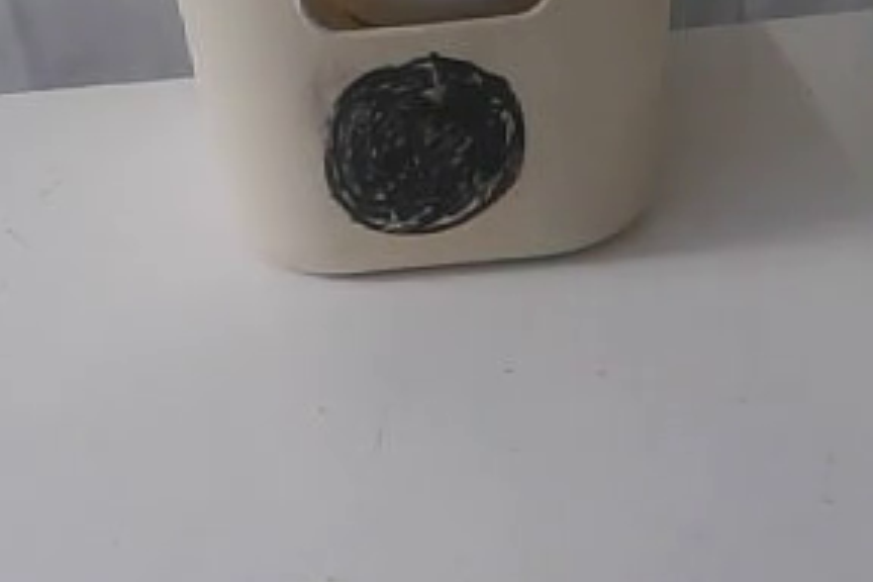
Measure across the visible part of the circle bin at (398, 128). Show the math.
Physical span ≈ 15.6 cm
Edge pixels: (186, 22), (668, 22)
Span in the image = 668 - 186 = 482 px
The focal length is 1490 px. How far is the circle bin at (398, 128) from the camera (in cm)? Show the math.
Depth = focal length * physical span / span in the image = 1490 * 15.6 / 482 = 48.2 cm
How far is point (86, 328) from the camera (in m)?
0.521
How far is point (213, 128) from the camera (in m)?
0.514
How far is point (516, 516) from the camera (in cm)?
40.9
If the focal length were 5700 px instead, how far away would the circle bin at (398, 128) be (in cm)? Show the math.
Depth = focal length * physical span / span in the image = 5700 * 15.6 / 482 = 184.5 cm
